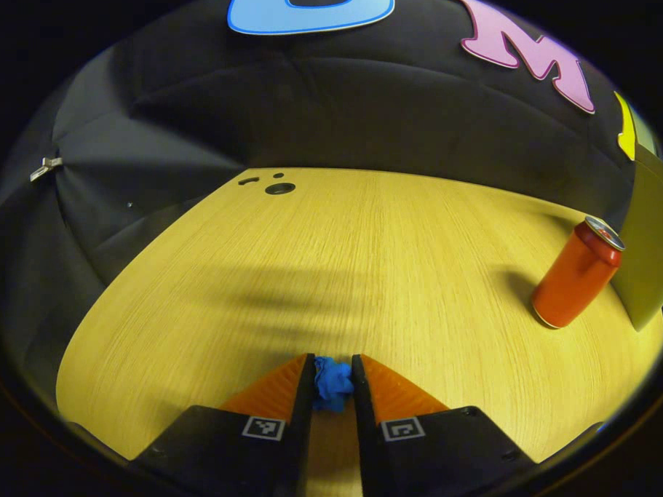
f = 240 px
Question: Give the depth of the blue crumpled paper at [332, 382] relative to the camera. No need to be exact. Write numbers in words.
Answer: Eleven centimetres

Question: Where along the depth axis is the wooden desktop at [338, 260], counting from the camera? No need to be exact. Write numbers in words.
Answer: Twenty-three centimetres

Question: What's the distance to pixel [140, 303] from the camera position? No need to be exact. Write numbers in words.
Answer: Seventeen centimetres

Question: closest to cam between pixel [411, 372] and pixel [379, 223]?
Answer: Pixel [411, 372]

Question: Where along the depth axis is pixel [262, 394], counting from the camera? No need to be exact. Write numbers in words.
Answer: Eight centimetres

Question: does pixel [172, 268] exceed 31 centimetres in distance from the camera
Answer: No

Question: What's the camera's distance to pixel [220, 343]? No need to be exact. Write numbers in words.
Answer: Fifteen centimetres

